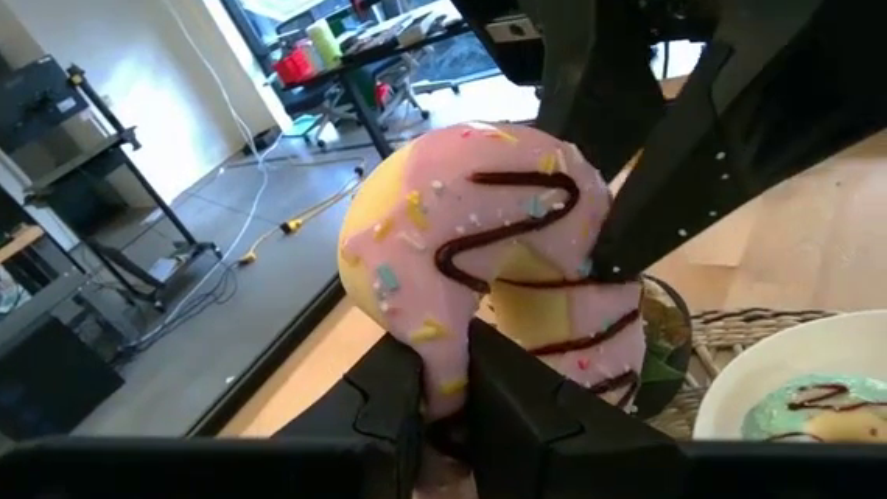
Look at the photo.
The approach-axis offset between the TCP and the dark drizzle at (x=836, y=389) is 114mm.
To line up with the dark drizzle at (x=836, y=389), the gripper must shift right.
